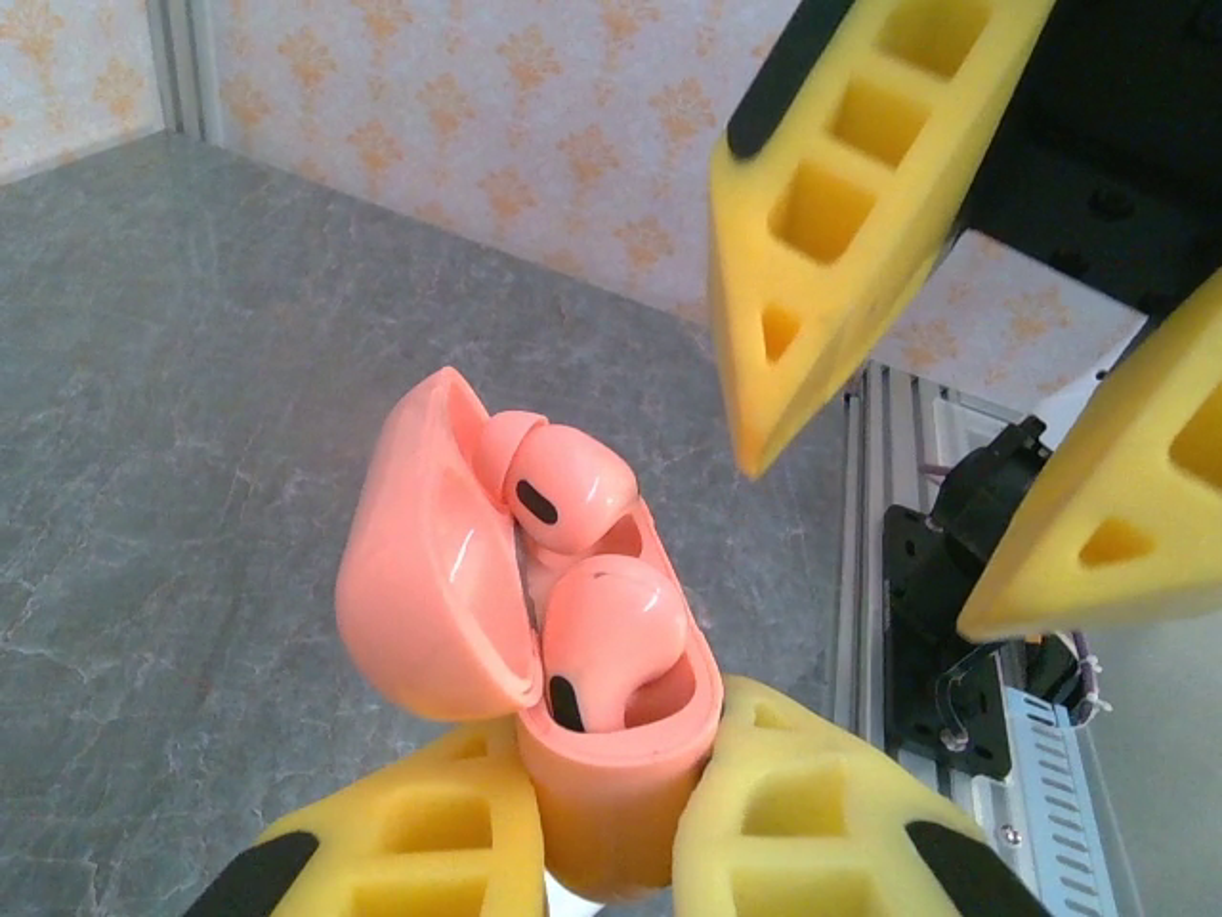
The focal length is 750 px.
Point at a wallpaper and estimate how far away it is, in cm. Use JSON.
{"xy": [79, 81], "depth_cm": 64.5}
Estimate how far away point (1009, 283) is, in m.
0.65
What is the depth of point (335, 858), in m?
0.06
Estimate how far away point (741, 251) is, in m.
0.09
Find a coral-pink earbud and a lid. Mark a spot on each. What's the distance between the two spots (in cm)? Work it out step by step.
Coral-pink earbud: at (617, 612), depth ~ 7.5 cm
Lid: at (430, 606), depth ~ 6.6 cm
Offset across the image ~ 1.7 cm
Depth offset = 7.5 - 6.6 = 0.9 cm
Distance = sqrt(offset across the image**2 + depth offset**2) = sqrt(1.7**2 + 0.9**2) = 1.9 cm
